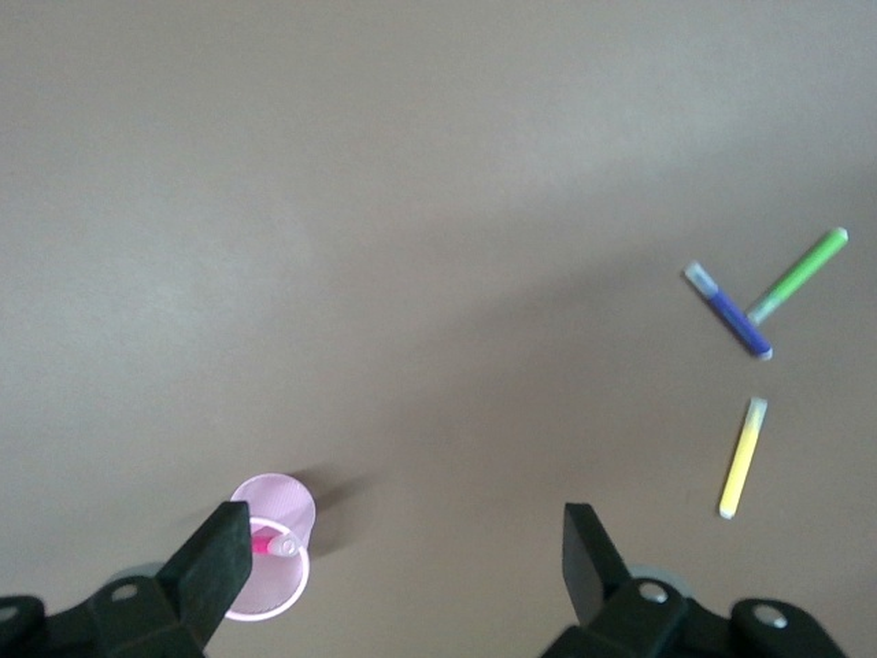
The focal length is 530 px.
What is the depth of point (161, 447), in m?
0.492
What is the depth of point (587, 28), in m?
0.491
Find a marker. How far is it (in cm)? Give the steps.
Location: (836, 239)
Endpoints: (751, 320), (844, 230)
Size in pixels = sqrt((844 - 751)**2 + (320 - 230)**2) = 129 px
True size ~ 13.7 cm
Distance = focal length * true size / size in pixels = 530 * 13.7 / 129 = 56.3 cm
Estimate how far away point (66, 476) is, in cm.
48.4
